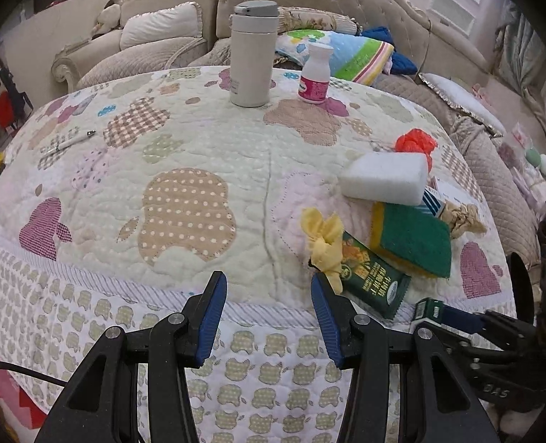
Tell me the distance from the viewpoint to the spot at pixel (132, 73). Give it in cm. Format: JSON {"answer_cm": 75.5}
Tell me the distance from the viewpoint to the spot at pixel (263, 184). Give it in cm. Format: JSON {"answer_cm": 23.0}
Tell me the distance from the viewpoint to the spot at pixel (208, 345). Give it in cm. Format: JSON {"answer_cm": 7.5}
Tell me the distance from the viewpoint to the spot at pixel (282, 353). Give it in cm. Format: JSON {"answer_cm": 14.8}
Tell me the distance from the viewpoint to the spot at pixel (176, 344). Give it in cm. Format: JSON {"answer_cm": 6.5}
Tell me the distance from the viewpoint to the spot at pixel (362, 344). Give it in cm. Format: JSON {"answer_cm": 6.8}
